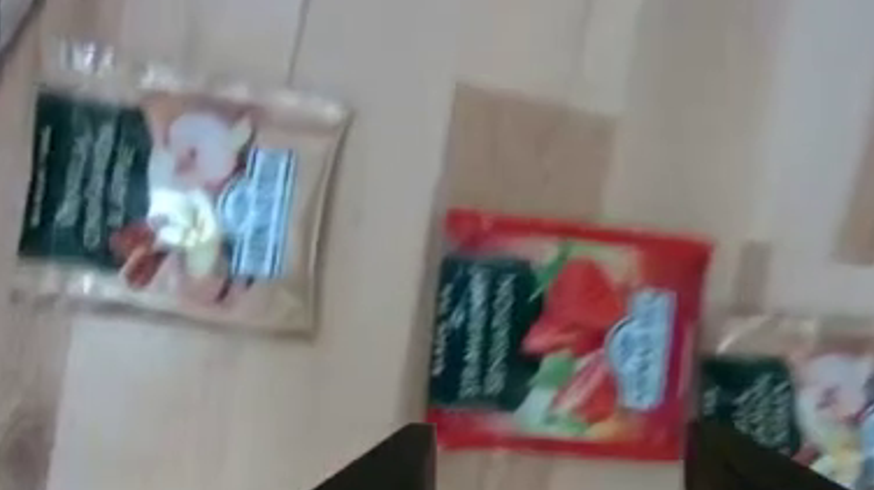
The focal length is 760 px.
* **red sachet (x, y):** (568, 337)
